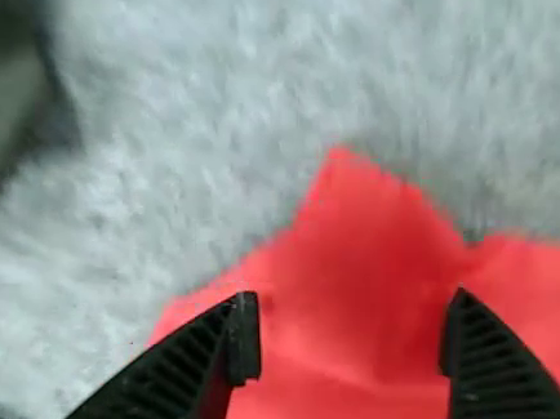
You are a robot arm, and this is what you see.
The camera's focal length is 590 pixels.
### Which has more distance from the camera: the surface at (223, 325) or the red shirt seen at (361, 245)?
red shirt seen at (361, 245)

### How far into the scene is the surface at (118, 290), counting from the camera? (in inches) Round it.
6

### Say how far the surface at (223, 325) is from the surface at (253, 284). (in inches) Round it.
1

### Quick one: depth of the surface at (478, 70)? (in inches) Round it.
5

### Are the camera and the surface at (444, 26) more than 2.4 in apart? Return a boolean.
True

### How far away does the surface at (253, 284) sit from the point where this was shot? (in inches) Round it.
6

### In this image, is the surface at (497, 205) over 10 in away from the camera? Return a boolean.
False

